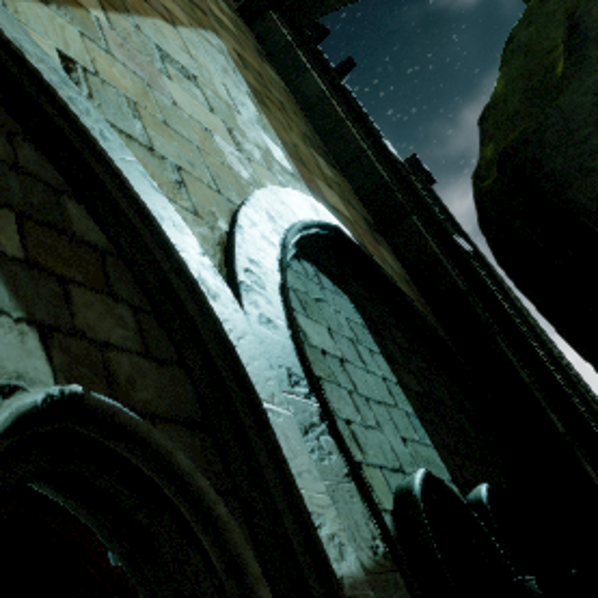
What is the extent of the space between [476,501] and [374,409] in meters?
0.81

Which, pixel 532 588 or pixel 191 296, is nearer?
pixel 191 296

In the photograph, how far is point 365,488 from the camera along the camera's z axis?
8.43 feet

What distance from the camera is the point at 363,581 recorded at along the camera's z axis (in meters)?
2.19

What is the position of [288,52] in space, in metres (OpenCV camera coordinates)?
(-0.16, -3.19, 8.90)

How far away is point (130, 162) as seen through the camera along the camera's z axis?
2775 mm

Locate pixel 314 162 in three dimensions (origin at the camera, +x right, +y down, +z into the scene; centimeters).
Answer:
(13, -134, 679)

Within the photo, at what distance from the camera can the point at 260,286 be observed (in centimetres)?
310

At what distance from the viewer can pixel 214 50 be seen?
627 centimetres

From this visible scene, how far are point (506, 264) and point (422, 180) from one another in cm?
820

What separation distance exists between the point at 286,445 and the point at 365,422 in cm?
123

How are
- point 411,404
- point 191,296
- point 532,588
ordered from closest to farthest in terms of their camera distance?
point 191,296 < point 532,588 < point 411,404

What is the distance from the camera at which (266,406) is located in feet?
7.81

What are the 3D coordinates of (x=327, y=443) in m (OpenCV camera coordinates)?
(0.10, 0.54, 2.60)

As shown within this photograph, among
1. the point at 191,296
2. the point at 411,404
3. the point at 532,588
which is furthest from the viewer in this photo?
the point at 411,404

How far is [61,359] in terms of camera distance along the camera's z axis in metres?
1.84

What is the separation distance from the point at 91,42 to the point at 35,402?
267cm

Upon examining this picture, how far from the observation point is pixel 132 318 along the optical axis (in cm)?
227

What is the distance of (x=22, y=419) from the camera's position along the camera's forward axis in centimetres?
144

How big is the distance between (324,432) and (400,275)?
4239 mm

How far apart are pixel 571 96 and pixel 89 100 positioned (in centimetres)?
350
